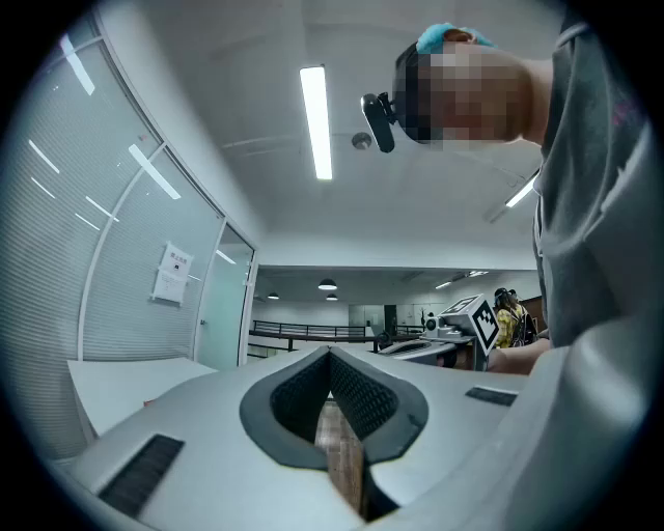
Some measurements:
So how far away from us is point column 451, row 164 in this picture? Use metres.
2.110 metres from the camera.
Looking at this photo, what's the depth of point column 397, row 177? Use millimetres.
Its depth is about 2523 millimetres.
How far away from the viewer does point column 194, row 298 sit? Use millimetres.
I'd say 1258 millimetres.
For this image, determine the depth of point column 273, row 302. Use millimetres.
5005 millimetres.
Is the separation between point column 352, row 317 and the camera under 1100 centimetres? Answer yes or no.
Yes
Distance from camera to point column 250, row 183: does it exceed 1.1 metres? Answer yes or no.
Yes
